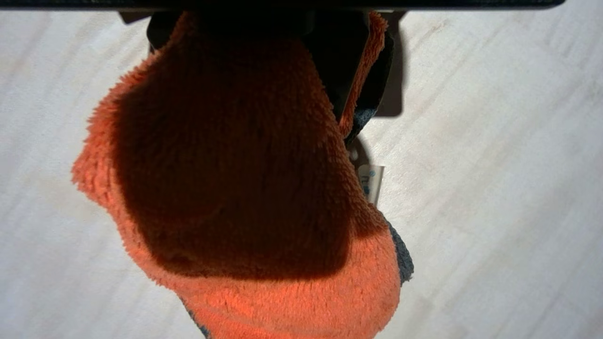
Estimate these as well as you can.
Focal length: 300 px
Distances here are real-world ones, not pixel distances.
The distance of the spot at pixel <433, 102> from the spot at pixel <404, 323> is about 10 cm.
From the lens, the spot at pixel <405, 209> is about 14 cm away.
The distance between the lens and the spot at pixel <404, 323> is 13 cm.
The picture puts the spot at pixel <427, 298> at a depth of 14 cm.
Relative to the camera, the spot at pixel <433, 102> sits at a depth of 14 cm.
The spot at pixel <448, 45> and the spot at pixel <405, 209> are 8 cm apart.
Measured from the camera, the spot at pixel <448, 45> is 14 cm away.
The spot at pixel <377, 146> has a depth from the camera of 14 cm.
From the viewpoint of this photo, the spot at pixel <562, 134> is 14 cm away.
